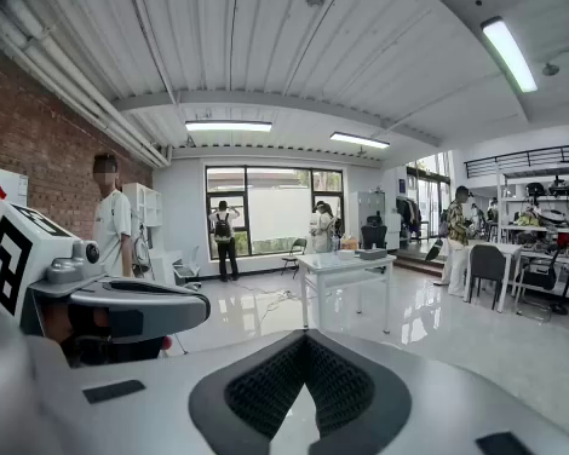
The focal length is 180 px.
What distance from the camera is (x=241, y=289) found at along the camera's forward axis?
321.0 centimetres

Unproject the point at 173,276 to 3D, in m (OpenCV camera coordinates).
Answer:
(-1.980, 0.831, 2.963)

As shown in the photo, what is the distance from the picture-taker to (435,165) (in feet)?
14.520

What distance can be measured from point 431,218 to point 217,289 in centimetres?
632.2

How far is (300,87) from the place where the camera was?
2.101 metres

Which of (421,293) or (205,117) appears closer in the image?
(421,293)

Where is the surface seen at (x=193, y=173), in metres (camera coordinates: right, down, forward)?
(-2.060, -1.219, 3.913)

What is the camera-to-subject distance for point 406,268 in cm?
357.3

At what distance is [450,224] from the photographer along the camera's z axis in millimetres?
1970

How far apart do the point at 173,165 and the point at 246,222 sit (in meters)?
2.125

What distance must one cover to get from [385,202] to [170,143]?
5.512 metres

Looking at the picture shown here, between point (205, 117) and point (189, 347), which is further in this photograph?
point (205, 117)

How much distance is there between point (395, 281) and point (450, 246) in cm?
120.8

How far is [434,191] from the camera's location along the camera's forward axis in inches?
182.84

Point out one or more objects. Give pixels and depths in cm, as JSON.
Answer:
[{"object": "white table", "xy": [344, 263], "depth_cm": 141.3}]

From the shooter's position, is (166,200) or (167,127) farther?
(166,200)

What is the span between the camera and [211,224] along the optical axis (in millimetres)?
4086

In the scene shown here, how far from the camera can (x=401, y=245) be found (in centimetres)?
497.7
